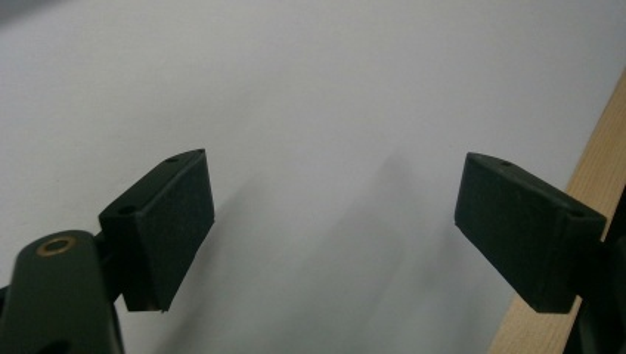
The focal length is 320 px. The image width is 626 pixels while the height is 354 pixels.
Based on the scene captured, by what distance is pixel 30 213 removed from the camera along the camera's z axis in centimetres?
10.6

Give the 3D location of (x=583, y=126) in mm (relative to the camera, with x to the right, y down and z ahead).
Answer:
(135, -26, 159)

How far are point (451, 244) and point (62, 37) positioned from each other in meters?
0.19

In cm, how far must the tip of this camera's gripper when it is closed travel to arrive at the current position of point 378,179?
2.4

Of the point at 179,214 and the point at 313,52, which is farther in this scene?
the point at 313,52

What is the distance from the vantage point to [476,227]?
95mm

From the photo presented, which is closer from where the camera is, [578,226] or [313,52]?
[578,226]

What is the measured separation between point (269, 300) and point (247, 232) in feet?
0.08

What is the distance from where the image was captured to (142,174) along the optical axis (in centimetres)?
11.7

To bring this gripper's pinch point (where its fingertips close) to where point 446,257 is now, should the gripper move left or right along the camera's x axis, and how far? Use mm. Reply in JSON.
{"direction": "right", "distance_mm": 39}

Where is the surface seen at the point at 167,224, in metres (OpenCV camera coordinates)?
(-0.034, 0.011, 0.074)

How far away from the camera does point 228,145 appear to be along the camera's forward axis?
127 millimetres

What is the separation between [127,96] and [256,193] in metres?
0.07

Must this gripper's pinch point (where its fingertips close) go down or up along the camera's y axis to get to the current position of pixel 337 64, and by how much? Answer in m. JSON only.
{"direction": "up", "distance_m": 0.057}

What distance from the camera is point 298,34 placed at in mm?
161

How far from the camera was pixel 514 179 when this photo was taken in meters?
0.08

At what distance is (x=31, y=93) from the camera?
4.99 inches

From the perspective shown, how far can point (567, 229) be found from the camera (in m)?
0.07

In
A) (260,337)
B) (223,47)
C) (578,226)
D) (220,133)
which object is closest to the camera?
(578,226)

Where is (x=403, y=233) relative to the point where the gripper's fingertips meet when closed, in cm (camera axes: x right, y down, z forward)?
(2.4, 1.9, 0.8)

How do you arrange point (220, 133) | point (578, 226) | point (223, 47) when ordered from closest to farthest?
point (578, 226) → point (220, 133) → point (223, 47)

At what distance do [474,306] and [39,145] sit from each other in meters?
0.17

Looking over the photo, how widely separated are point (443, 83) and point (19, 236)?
0.18 meters

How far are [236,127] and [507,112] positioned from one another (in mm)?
129

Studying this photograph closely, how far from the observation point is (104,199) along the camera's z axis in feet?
0.36

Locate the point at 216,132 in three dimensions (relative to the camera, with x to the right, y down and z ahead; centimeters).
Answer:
(-3.9, -1.8, 12.9)
